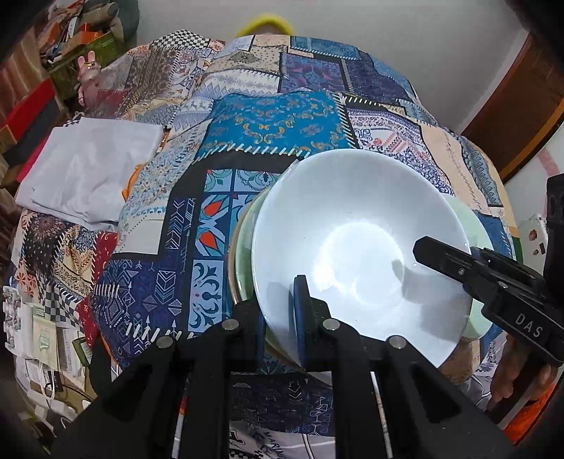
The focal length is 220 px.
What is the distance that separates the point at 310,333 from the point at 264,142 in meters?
0.224

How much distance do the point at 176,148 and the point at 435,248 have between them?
1.213ft

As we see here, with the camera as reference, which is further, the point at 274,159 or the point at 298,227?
the point at 274,159

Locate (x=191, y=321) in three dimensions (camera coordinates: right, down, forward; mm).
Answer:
(-72, 73, 149)

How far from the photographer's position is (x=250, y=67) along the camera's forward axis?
43.0 cm

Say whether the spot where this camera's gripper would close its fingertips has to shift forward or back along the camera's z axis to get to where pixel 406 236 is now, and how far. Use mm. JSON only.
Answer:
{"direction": "forward", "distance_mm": 20}

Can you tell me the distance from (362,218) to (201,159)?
0.637 feet

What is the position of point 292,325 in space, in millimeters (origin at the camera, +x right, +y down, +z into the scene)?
(5, 48, 99)

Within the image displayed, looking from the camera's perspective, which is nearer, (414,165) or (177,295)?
(177,295)

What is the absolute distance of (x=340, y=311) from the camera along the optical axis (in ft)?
0.436

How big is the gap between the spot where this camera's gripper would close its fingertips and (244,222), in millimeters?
48

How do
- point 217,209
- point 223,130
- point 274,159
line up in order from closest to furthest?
point 217,209 → point 274,159 → point 223,130

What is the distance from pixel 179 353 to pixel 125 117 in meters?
0.582

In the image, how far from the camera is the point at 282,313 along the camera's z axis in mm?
100

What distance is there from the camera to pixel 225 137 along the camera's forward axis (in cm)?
24.7

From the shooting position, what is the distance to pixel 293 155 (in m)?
0.243

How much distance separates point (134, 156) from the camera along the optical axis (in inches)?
14.42

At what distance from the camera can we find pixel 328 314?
0.086 m

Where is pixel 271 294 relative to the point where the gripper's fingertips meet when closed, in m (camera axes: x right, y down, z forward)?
(-0.005, -0.002, -0.028)

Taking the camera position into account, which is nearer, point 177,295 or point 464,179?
point 177,295

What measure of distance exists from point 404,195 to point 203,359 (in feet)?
0.526

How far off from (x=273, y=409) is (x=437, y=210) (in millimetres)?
199

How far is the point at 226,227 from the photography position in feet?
0.625

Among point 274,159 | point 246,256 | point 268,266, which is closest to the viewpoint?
point 268,266

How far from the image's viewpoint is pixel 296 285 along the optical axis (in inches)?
4.26

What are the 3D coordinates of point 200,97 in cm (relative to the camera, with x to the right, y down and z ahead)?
(-17.6, -28.2, 38.3)

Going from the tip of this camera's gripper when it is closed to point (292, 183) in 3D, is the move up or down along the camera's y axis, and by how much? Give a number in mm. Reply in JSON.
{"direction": "up", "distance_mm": 61}
